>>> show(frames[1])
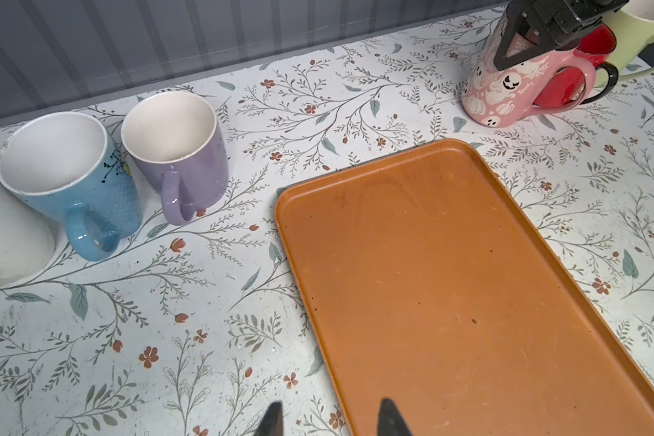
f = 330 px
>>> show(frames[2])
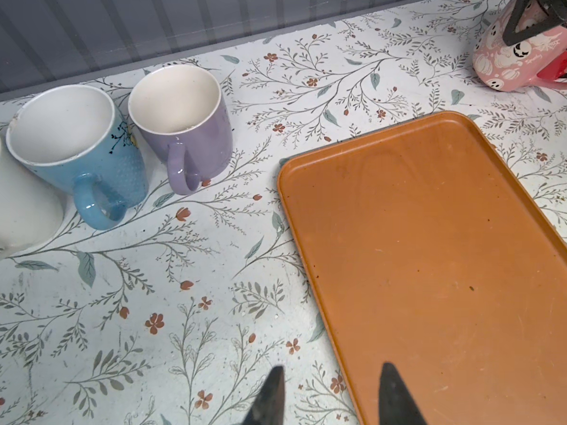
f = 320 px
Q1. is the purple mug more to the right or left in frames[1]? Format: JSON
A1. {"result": "left"}

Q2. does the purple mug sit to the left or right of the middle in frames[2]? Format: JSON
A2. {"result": "left"}

